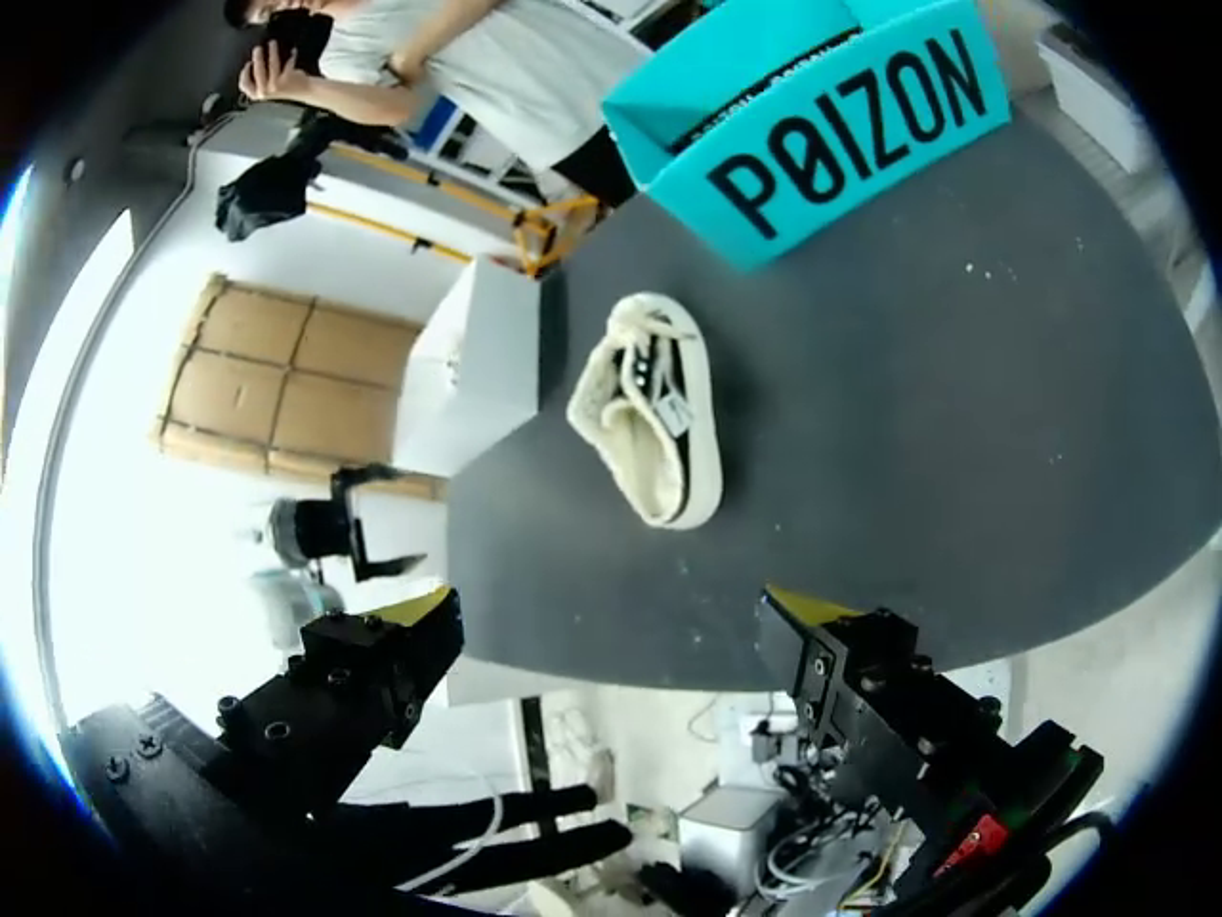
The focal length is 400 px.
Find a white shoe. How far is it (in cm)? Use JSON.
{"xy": [642, 396], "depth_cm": 33.0}
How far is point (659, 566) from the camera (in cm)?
39.3
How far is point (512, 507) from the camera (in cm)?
63.1
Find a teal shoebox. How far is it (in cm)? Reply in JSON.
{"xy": [753, 138], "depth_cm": 22.7}
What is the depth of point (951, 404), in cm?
21.3
